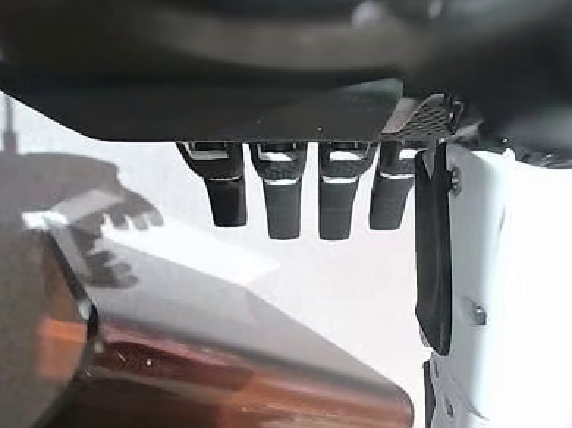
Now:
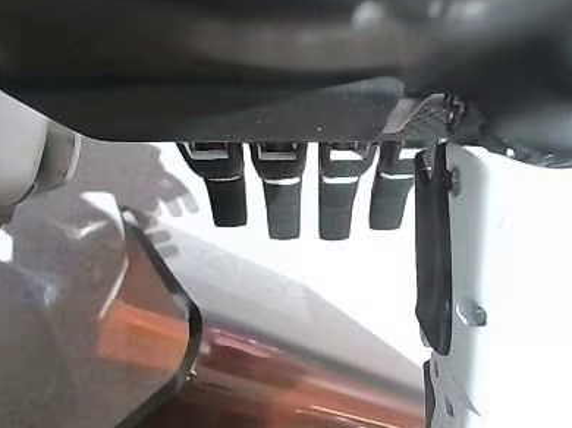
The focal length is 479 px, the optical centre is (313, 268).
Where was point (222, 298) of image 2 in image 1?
[130, 299]
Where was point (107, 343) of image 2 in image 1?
[33, 360]
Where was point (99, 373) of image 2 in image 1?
[25, 391]
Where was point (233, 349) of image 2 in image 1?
[134, 347]
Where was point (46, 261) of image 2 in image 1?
out of view
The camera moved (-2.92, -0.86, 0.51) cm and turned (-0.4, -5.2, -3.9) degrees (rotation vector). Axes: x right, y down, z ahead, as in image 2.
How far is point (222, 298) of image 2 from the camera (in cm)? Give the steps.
In image 1: (130, 299)
Lens distortion: small
With the camera's turn undone = (130, 299) rotated by (0.4, 5.2, 3.9) degrees = (177, 284)
Disparity in x = 177 - 222 = -45 px
Pixels from centre = 177 - 313 = -136 px
Depth = (focal length * move right - pixels from centre * move ahead) / disparity = (479 * (-2.92) - (-136) * 0.51) / (-45) = (-1398.68 - (-69.36)) / (-45) = -1329.32 / (-45) = 29.5 cm
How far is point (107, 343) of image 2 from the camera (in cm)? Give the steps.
In image 1: (33, 360)
Lens distortion: small
With the camera's turn undone = (33, 360) rotated by (0.4, 5.2, 3.9) degrees = (84, 335)
Disparity in x = 84 - 107 = -23 px
Pixels from centre = 84 - 313 = -229 px
Depth = (focal length * move right - pixels from centre * move ahead) / disparity = (479 * (-2.92) - (-229) * 0.51) / (-23) = (-1398.68 - (-116.79)) / (-23) = -1281.89 / (-23) = 55.7 cm
